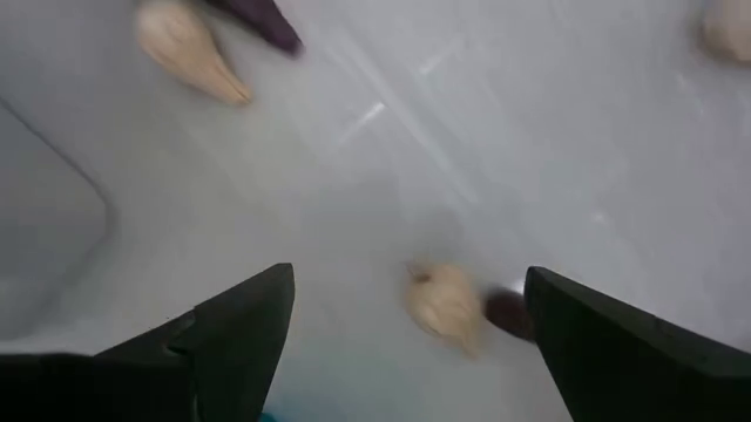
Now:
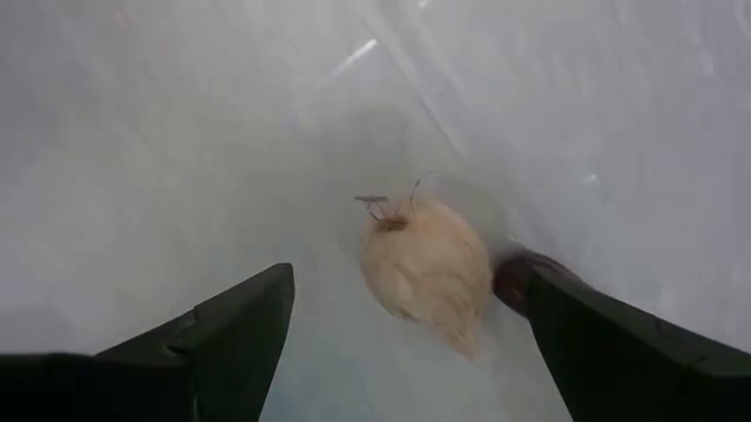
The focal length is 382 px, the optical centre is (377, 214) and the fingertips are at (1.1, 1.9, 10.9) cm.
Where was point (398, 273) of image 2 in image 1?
[427, 306]
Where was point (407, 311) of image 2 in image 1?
[435, 329]
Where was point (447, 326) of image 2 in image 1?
[458, 337]
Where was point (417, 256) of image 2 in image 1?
[437, 296]
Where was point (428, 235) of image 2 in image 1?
[443, 284]
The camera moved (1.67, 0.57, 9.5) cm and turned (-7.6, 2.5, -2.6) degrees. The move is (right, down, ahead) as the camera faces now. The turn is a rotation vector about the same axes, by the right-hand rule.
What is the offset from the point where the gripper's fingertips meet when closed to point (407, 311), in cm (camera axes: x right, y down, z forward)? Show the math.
In image 1: (435, 329)
Lens distortion: small
With the camera's turn undone = (435, 329) rotated by (7.6, -2.5, 2.6) degrees = (413, 277)
Shift in y = 277 − 311 = -34 px
Pixels from centre = 277 − 214 = 63 px
Depth = (focal length × move down − pixels from centre × move ahead) / shift = (382 × 0.57 − 63 × 9.5) / (-34) = (217.74 − 598.5) / (-34) = -380.76 / (-34) = 11.2 cm
Right of the camera = (x − centre x) × depth / focal length = (407 − 377) × 11.2 / 382 = 0.9 cm
Down from the camera = (y − centre y) × depth / focal length = (311 − 214) × 11.2 / 382 = 2.8 cm
From the fingertips = (right, down, depth) − fingertips = (0.9, 2.8, 11.2) − (1.1, 1.9, 10.9) = (-0.2, 0.9, 0.3) cm
Between the fingers? maybe
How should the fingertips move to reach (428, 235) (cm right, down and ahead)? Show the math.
In image 1: (443, 284)
Lens distortion: small
With the camera's turn undone = (443, 284) rotated by (7.6, -2.5, 2.6) degrees = (423, 235)
Shift in x = 423 − 428 = -5 px, too small to triangulate
Depth ≈ 11.5 cm
Right of the camera = (x − centre x) × depth / focal length = (428 − 377) × 11.5 / 382 = 1.5 cm
Down from the camera = (y − centre y) × depth / focal length = (235 − 214) × 11.5 / 382 = 0.6 cm
From the fingertips = (right, down, depth) − fingertips = (1.5, 0.6, 11.5) − (1.1, 1.9, 10.9) = (0.4, -1.3, 0.6) cm
Between the fingers? maybe
